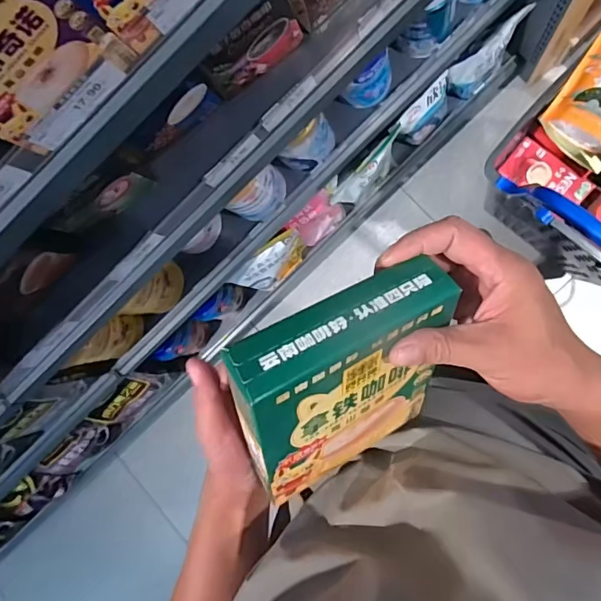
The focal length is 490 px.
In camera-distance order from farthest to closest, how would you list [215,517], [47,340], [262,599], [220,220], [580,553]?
[220,220] → [47,340] → [215,517] → [262,599] → [580,553]

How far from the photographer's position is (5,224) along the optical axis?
50.1 cm

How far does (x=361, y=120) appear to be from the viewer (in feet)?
3.215

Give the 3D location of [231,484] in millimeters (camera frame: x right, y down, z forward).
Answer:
(-50, 136, 383)

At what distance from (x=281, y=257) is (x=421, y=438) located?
82.4cm

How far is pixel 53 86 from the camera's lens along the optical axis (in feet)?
1.357

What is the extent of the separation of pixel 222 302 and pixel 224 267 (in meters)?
0.178

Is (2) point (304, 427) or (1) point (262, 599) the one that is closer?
(2) point (304, 427)

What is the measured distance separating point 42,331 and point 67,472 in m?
0.735

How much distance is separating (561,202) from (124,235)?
2.108 feet

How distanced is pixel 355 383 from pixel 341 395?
10 mm

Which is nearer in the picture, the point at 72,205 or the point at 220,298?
the point at 72,205

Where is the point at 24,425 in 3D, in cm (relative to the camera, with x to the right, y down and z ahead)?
(-52.8, 23.8, 101.4)

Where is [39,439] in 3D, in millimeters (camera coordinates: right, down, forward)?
(-563, 298, 1144)

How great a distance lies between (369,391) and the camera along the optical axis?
0.305 meters

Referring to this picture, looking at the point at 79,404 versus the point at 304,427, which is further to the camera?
the point at 79,404

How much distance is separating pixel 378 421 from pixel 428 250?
0.455 feet

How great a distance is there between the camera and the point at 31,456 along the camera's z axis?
1.179 metres

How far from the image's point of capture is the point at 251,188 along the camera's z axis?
2.887ft

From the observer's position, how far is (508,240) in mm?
1290

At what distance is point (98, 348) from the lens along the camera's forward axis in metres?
0.983

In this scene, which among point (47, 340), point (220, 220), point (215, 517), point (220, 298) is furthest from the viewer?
point (220, 298)

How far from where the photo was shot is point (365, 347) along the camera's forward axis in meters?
0.260
